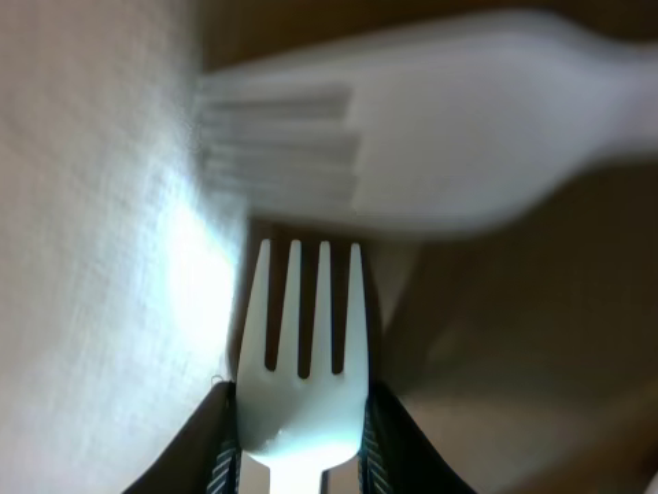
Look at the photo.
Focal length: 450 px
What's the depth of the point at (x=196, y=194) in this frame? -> Looking through the camera, the point at (x=196, y=194) is about 7.7 cm away.
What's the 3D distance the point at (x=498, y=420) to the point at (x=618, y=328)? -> Taking depth into account, the point at (x=498, y=420) and the point at (x=618, y=328) are 3.3 cm apart.
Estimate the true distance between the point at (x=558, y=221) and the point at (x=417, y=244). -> From the point at (x=558, y=221) to the point at (x=417, y=244) it is 2.4 cm.
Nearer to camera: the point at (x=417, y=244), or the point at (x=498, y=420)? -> From the camera's viewpoint, the closer of the point at (x=417, y=244) and the point at (x=498, y=420) is the point at (x=417, y=244).
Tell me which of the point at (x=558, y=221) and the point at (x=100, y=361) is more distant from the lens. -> Ranking the point at (x=558, y=221) and the point at (x=100, y=361) by depth, the farther comes out as the point at (x=100, y=361).
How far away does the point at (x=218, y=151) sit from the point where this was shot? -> The point at (x=218, y=151) appears at a camera distance of 7.3 cm.
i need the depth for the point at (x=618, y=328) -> In camera coordinates, the point at (x=618, y=328) has a depth of 8.9 cm.
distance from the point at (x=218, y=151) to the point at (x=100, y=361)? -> Straight-line distance, the point at (x=218, y=151) to the point at (x=100, y=361): 6.1 cm.
